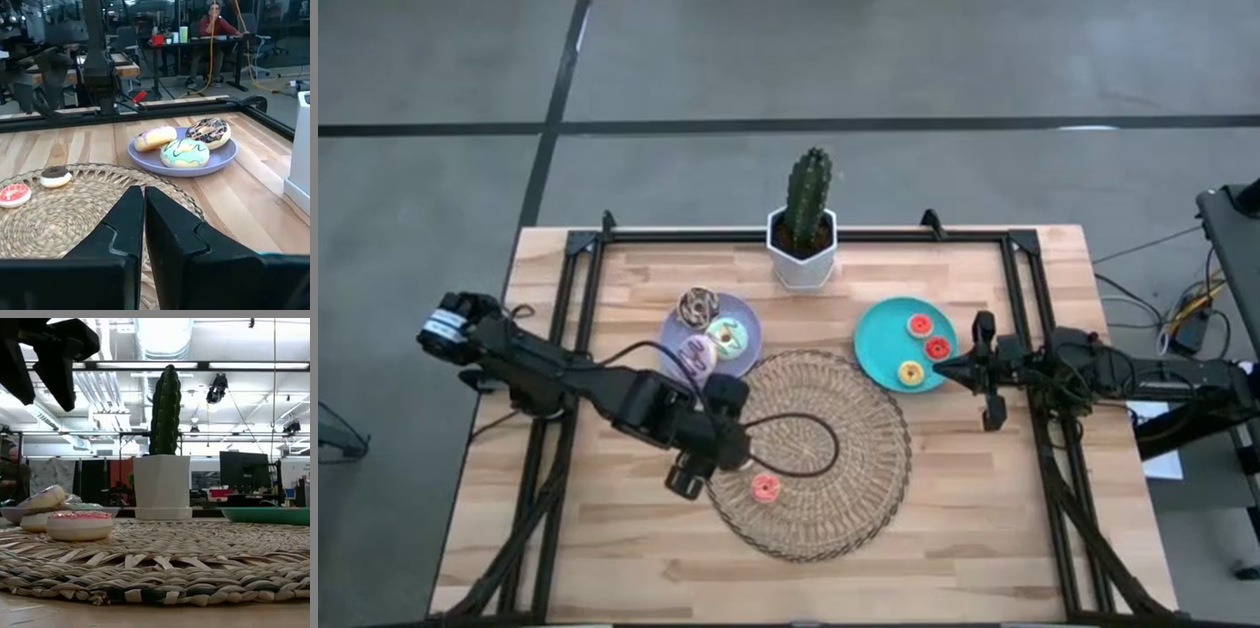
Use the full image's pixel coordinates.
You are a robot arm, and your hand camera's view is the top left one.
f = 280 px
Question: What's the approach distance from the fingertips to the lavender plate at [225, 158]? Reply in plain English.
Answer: Moving straight along its axis, the tool tip reaches the level of the lavender plate at [225, 158] after 352 mm.

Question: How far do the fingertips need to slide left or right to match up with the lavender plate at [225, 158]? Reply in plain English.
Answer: The side offset from the fingertips to the lavender plate at [225, 158] works out to 166 mm to the right.

